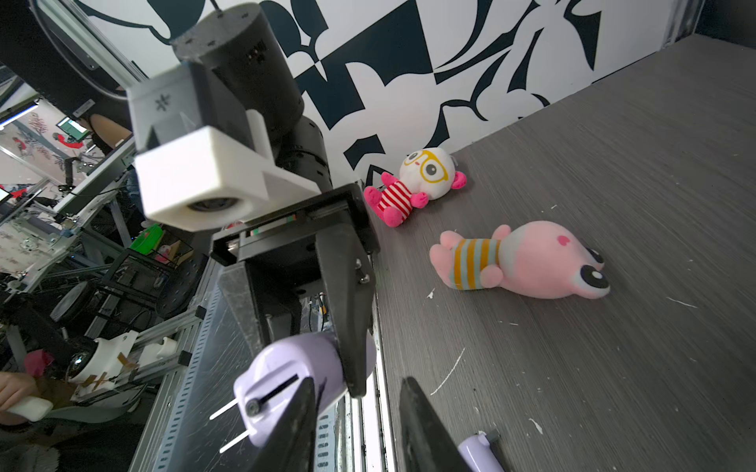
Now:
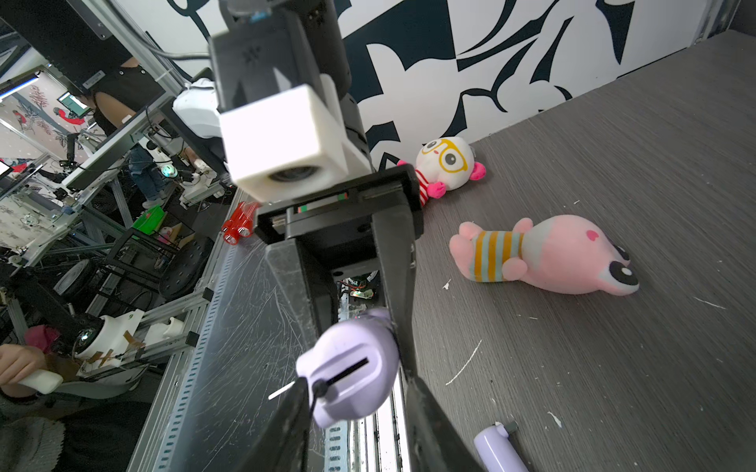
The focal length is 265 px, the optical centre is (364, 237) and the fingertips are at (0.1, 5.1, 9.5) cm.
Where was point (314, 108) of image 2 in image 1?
[216, 147]
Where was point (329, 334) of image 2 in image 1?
[264, 353]
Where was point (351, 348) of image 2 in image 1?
[281, 366]
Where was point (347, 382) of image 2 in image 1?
[278, 399]
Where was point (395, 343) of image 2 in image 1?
[337, 357]
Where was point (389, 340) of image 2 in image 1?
[329, 355]
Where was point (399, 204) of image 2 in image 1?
[341, 223]
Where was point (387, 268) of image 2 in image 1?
[330, 284]
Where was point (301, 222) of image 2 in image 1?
[252, 245]
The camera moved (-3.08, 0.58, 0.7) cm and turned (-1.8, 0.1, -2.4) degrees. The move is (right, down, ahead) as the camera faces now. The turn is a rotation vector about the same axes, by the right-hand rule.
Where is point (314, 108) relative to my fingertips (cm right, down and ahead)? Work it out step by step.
Match in image 1: (216, 147)
Lens distortion: small
Without the rotation = (216, 147) rotated by (1.8, -0.1, 2.4) degrees = (218, 131)
Disparity in x = 218 − 314 = -96 px
Pixels from centre = 218 − 364 = -146 px
Depth = (focal length × move right − pixels from centre × move ahead) ÷ disparity = (265 × (-3.08) − (-146) × 0.7) ÷ (-96) = (-816.2 − (-102.2)) ÷ (-96) = -714 ÷ (-96) = 7.4 cm
Right of the camera ≈ -1.4 cm
Down from the camera ≈ -3.4 cm
From the fingertips = (right, down, depth) − fingertips = (-1.4, -3.4, 7.4) − (0.1, 5.1, 9.5) = (-1.5, -8.5, -2.1) cm
Between the fingers? no
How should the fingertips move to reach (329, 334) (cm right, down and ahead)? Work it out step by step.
Match in image 1: (264, 353)
Lens distortion: small
Without the rotation = (264, 353) rotated by (1.8, -0.1, 2.4) degrees = (260, 339)
Disparity in x = 260 − 329 = -69 px
Pixels from centre = 260 − 364 = -104 px
Depth = (focal length × move right − pixels from centre × move ahead) ÷ disparity = (265 × (-3.08) − (-104) × 0.7) ÷ (-69) = (-816.2 − (-72.8)) ÷ (-69) = -743.4 ÷ (-69) = 10.8 cm
Right of the camera ≈ -1.4 cm
Down from the camera ≈ 3.7 cm
From the fingertips = (right, down, depth) − fingertips = (-1.4, 3.7, 10.8) − (0.1, 5.1, 9.5) = (-1.5, -1.4, 1.3) cm
Between the fingers? no
